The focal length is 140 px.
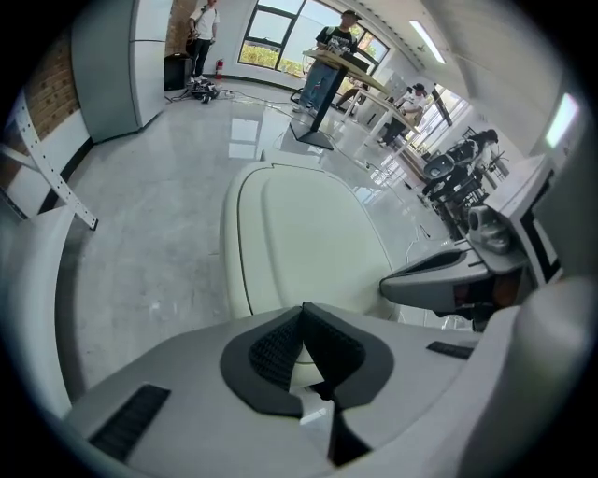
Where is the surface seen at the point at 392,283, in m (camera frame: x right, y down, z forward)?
(0.081, 0.042, 0.109)

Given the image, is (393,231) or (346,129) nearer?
(393,231)

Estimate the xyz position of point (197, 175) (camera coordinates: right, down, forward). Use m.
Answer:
(-0.517, -0.300, 0.575)

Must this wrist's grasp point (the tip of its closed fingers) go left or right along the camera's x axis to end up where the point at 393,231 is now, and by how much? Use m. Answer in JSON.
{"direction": "right", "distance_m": 0.702}

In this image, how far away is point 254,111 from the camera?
118.1 cm

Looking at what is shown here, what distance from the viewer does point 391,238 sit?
915 mm

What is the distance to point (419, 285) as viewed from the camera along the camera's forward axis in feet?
0.28

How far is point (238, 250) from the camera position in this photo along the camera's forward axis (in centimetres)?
12.0

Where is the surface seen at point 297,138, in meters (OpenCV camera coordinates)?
(-0.037, -0.853, 1.085)

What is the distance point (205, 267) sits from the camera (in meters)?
0.42

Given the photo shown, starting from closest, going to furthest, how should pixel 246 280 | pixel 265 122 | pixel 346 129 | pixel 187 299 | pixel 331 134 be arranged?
pixel 246 280, pixel 187 299, pixel 265 122, pixel 331 134, pixel 346 129

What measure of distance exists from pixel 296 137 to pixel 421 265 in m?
1.34

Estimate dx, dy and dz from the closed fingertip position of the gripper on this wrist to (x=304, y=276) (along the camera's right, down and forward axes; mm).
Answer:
(-6, -16, 17)

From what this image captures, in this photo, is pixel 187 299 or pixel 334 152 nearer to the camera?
pixel 187 299

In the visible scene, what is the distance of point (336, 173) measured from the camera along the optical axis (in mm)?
1044

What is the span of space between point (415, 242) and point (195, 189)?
1609 millimetres

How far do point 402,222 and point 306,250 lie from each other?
1327 millimetres

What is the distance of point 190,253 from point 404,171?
321.1cm

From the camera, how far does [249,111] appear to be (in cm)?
114.7

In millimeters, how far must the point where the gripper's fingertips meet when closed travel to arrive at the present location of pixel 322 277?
28

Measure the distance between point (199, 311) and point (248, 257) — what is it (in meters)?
0.42

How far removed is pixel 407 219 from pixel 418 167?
3168 millimetres

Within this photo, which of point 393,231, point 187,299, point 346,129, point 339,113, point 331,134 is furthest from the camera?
point 339,113

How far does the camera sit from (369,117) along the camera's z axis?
3.31 metres

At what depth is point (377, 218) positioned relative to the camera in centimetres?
95.6

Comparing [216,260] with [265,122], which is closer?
[216,260]

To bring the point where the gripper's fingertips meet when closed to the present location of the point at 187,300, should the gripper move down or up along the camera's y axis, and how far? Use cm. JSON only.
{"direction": "down", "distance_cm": 15.1}
